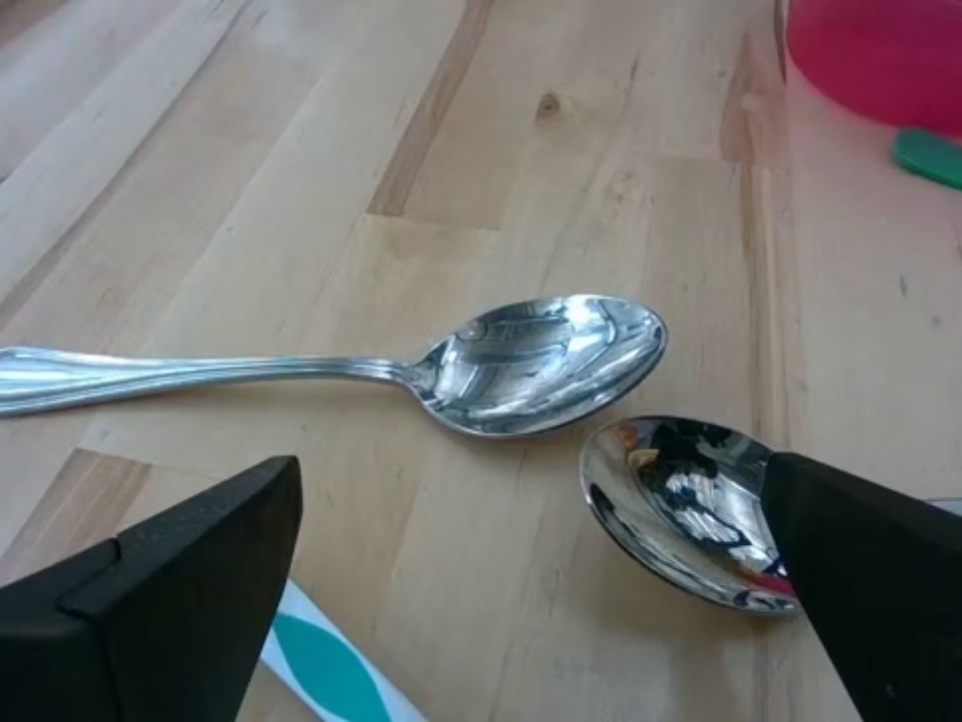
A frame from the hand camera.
Prompt: If the picture were rotated 270 degrees clockwise, would the teal-handled spoon located at (930, 157) appear below or above the metal spoon located at (552, 353)? Return JSON.
Response: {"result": "above"}

Prompt: Pulling the teal-handled spoon located at (930, 157) toward the side edge of the photo it's farthest from: left or right? Return JSON.
Response: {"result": "left"}

